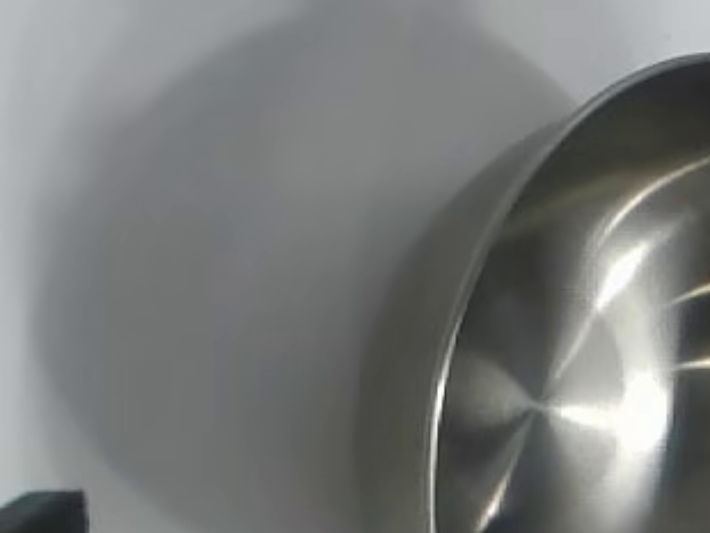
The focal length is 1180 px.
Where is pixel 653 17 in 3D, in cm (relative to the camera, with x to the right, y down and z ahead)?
(11.4, -9.6, 44.6)

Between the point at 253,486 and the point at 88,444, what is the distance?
51mm

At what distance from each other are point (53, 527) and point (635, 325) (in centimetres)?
28.8

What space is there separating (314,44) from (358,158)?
0.037 meters

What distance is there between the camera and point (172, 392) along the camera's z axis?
1.133 ft

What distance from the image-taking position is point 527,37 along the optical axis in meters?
0.414

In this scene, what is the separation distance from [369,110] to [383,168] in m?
0.019

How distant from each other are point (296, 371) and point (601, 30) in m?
0.175

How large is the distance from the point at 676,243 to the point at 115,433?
0.580ft

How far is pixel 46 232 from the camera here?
32.8cm

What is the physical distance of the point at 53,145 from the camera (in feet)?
1.080

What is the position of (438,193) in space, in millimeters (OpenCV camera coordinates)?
(28, -24, 392)

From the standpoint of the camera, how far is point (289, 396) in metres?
0.363

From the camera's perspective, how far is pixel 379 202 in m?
0.382

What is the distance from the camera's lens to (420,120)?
0.390 metres

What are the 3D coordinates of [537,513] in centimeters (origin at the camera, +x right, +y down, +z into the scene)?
(5.8, 7.9, 37.2)

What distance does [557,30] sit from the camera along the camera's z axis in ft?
1.381

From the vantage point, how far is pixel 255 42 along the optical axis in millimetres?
360
